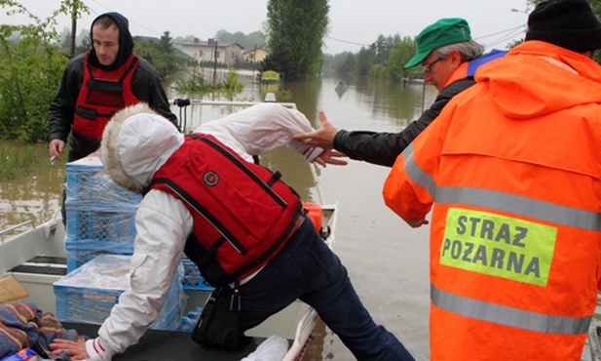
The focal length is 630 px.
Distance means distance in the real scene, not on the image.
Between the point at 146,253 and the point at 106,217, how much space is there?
137 cm

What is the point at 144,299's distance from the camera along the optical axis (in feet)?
8.30

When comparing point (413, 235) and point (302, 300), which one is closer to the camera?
point (302, 300)

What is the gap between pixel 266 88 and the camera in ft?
136

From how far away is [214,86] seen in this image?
30.8 m

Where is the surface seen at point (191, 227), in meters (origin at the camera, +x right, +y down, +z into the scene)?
(-0.45, 0.20, 2.63)

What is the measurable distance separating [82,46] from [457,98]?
43.7m

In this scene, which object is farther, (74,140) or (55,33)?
(55,33)

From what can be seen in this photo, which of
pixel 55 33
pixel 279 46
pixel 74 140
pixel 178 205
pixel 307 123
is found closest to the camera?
pixel 178 205

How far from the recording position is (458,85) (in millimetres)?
2959

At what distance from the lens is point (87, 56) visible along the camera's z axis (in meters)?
4.48

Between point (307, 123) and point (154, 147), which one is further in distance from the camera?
point (307, 123)

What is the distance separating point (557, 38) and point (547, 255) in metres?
0.64

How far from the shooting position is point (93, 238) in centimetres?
382

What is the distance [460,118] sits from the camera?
183 centimetres

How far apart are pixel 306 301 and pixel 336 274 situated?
0.20 metres

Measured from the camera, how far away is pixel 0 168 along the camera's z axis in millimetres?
9461

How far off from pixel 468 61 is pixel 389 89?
5169cm

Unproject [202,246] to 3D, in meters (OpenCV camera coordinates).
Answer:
(-0.42, 0.28, 2.69)

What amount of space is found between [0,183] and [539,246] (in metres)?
8.66

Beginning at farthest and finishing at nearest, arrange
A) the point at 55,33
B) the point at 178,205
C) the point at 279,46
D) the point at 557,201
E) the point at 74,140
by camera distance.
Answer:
the point at 279,46 > the point at 55,33 > the point at 74,140 > the point at 178,205 > the point at 557,201

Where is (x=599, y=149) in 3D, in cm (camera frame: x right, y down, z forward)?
(79, -8, 167)

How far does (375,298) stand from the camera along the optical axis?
566 centimetres
